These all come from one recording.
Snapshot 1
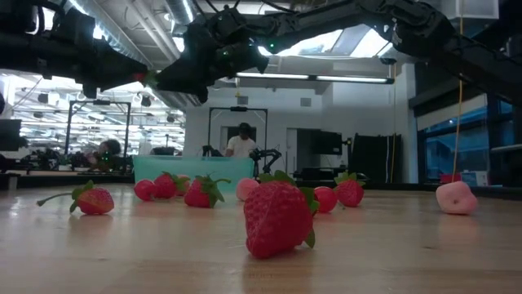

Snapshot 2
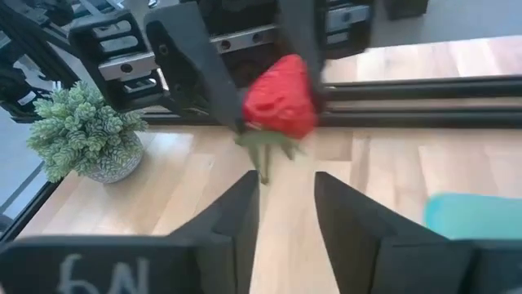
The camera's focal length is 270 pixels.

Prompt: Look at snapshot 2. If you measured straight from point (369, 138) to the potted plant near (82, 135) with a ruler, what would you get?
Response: 14.1 in.

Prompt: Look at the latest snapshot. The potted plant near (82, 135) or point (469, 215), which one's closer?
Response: Point (469, 215).

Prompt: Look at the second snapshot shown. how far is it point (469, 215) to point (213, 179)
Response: 11.0 in.

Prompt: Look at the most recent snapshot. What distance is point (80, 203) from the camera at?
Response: 15.9 in.

